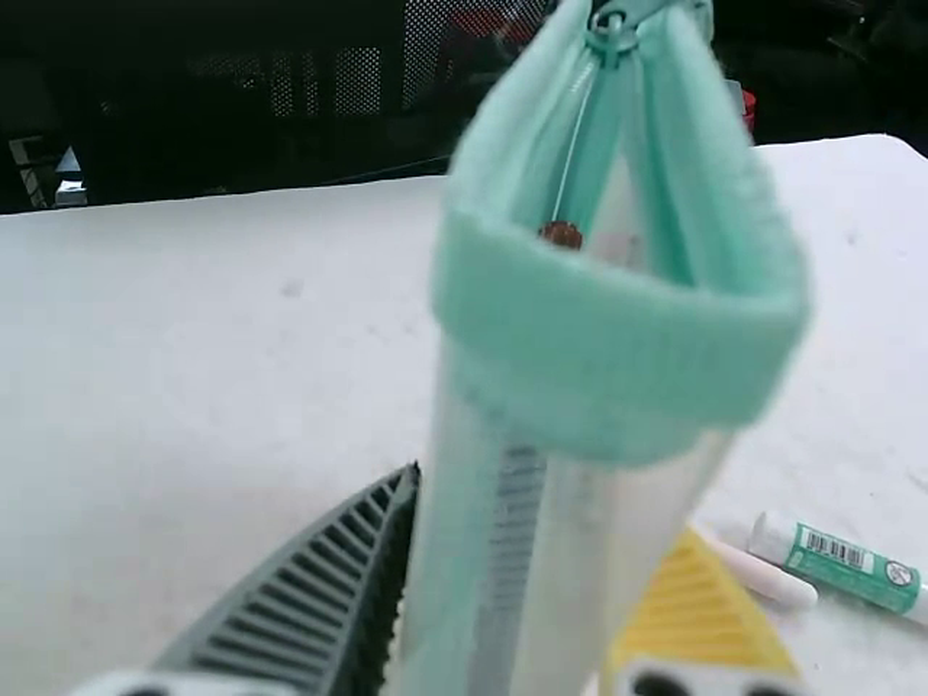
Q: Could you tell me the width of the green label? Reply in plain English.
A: That'd be about 1.9 cm.
